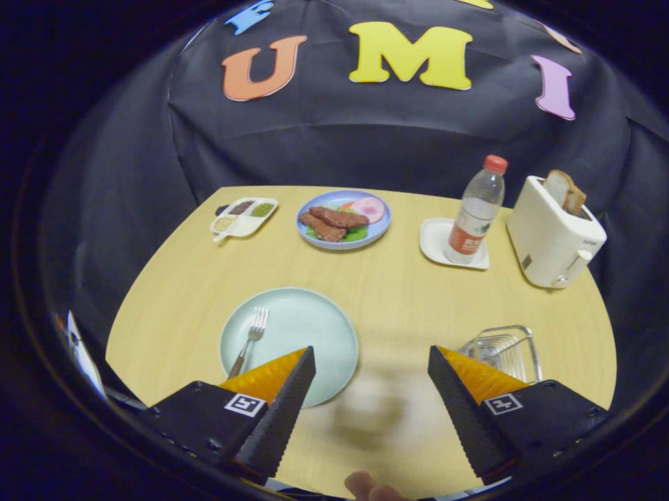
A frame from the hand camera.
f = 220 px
Prompt: What's the distance to the fork at pixel (254, 335) from the camera position?
Options: 31 centimeters | 107 centimeters | 16 centimeters | 57 centimeters
Response: 31 centimeters

Prompt: What's the distance to the pale green plate at pixel (311, 327) from the camera position?
Options: 31 centimeters | 59 centimeters | 112 centimeters | 211 centimeters
Response: 31 centimeters

Prompt: What's the distance to the surface at (536, 184) from the camera position?
Options: 28 centimeters | 17 centimeters
Response: 28 centimeters

Prompt: What's the distance to the surface at (274, 396) from the camera position?
Options: 12 centimeters | 8 centimeters
Response: 8 centimeters

